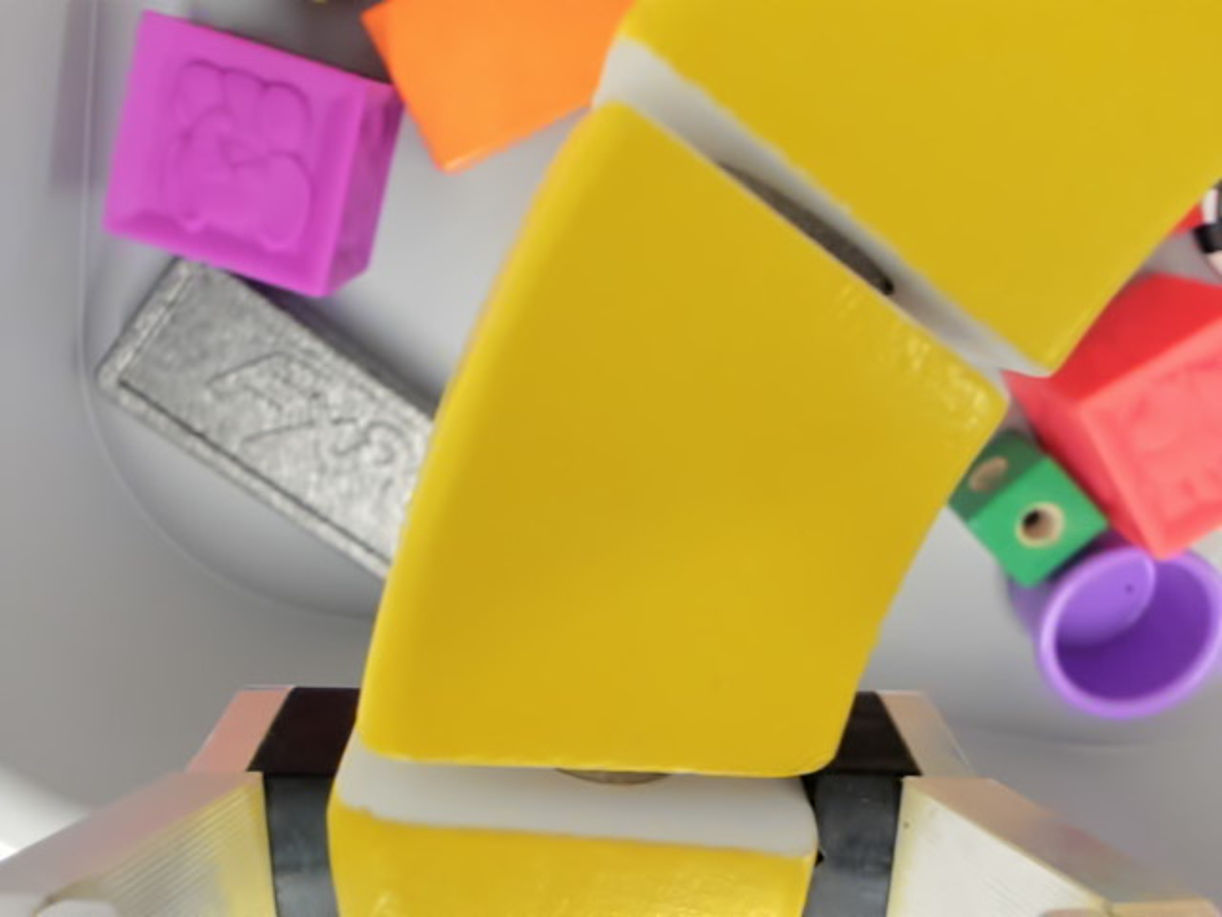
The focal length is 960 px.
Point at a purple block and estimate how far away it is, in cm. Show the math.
Location: (252, 157)
Edge pixels: (217, 265), (282, 52)
Apparent size = √((282 - 217)² + (265 - 52)²) = 223 px
Real size ≈ 5.4 cm
Distance from the camera = focal length × real size / apparent size = 960 × 5.4 / 223 = 23.2 cm
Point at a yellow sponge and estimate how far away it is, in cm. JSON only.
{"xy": [701, 447], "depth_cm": 7.3}
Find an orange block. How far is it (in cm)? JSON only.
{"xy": [485, 71], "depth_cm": 26.0}
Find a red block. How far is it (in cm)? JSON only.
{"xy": [1127, 415], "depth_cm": 26.2}
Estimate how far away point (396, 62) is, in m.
0.26
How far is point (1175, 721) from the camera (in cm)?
33.3
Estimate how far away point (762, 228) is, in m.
0.07
